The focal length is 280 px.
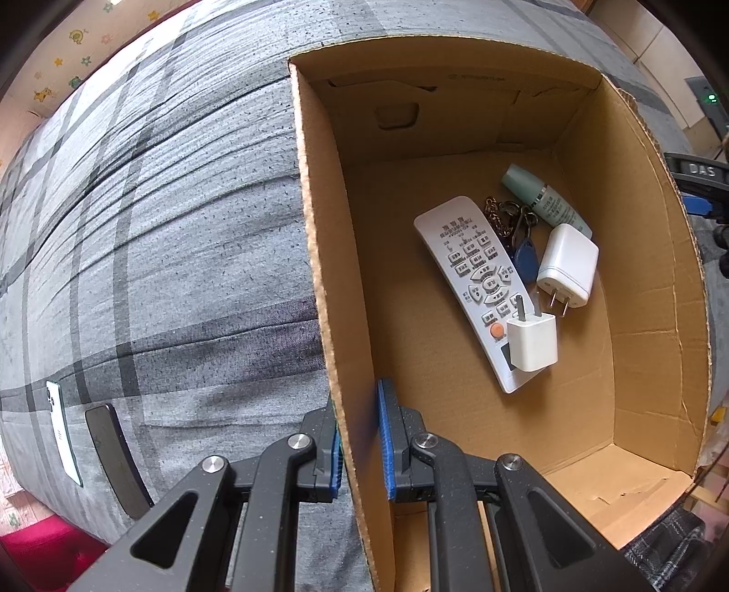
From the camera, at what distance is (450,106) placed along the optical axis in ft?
0.477

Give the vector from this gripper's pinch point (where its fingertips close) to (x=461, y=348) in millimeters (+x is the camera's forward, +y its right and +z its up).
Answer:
(53, 71, 11)

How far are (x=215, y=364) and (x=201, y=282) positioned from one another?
0.230ft

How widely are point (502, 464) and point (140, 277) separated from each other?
31.0 centimetres

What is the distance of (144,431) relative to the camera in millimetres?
199

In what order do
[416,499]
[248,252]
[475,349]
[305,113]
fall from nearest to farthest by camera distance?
1. [416,499]
2. [305,113]
3. [475,349]
4. [248,252]

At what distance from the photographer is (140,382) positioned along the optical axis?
0.668 feet

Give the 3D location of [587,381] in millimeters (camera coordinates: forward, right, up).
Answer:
(171, 191, -56)

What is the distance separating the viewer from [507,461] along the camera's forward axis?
0.215 feet

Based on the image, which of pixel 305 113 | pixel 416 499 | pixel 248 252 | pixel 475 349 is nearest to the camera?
pixel 416 499

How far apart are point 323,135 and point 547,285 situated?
177 mm

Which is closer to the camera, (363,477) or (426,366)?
(363,477)

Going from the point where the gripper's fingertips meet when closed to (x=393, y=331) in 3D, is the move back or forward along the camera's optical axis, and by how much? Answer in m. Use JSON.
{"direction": "forward", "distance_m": 0.058}

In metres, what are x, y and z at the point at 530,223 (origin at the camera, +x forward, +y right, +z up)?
(0.182, 0.134, 0.071)

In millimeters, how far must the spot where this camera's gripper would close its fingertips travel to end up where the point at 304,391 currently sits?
78

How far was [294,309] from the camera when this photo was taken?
198mm

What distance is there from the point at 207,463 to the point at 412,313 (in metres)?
0.155

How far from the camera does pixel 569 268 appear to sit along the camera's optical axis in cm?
15.4

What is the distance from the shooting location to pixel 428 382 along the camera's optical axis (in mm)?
184

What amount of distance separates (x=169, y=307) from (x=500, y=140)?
0.323m

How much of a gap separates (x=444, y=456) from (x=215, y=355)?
191 millimetres

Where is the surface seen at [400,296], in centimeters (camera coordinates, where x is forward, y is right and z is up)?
(19.0, 2.8, 1.2)

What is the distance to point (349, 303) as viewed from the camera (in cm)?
11.1

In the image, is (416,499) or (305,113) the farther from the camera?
(305,113)

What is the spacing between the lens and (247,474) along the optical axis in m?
0.067

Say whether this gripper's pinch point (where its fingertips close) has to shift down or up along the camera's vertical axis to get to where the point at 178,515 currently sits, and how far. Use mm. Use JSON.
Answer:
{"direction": "down", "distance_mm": 17}
